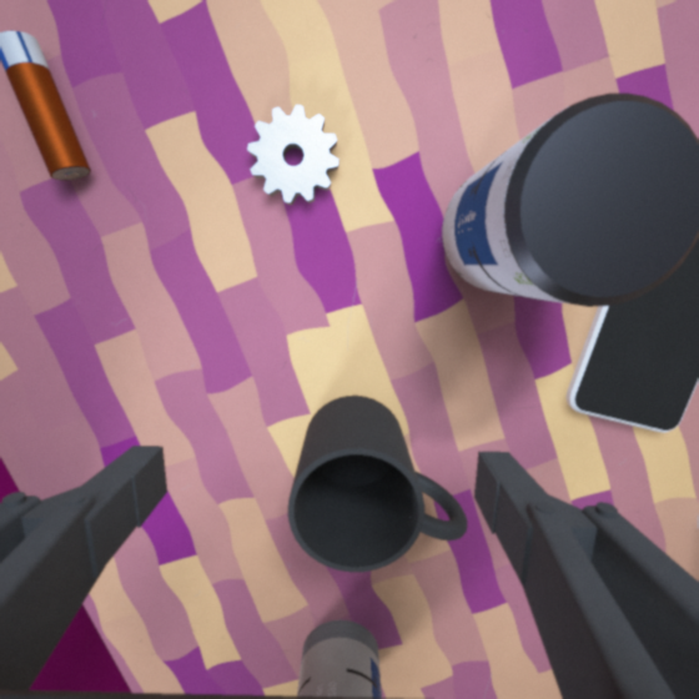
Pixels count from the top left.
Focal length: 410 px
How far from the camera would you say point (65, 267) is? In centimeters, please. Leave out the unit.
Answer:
25.7
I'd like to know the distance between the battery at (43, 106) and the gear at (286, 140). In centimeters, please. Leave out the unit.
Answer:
13.0
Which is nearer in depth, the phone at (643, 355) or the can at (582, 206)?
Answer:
can
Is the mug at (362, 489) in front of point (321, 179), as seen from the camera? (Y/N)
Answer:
N
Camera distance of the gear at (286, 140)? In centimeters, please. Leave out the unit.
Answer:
23.3
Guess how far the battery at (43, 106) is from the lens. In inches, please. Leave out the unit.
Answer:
8.7
